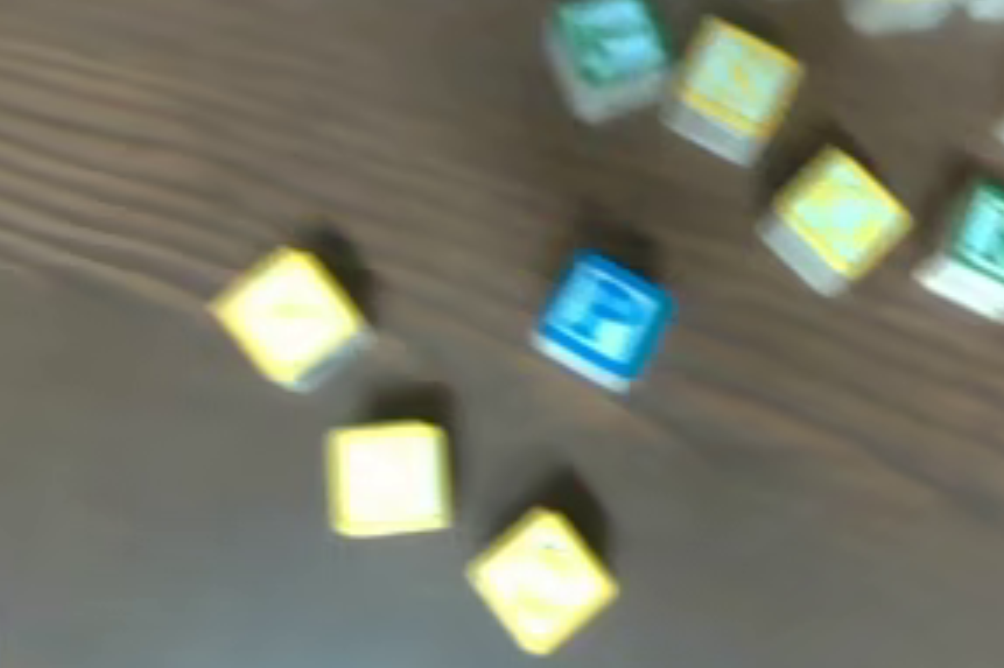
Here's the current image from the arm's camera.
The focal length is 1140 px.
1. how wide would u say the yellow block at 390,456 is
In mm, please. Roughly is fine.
Around 34 mm
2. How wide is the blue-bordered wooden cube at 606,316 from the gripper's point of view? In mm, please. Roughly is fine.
Around 36 mm
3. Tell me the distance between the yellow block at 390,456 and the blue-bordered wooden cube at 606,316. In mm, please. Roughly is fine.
Around 76 mm
